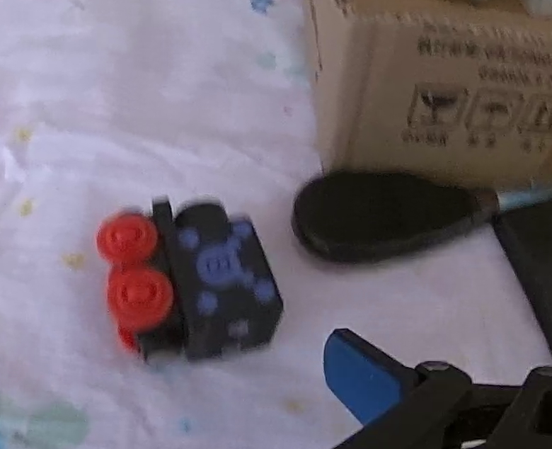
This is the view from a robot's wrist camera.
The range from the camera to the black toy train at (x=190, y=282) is 15.4 cm.
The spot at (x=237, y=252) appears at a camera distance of 16.2 cm.
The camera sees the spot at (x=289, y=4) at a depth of 29.9 cm.
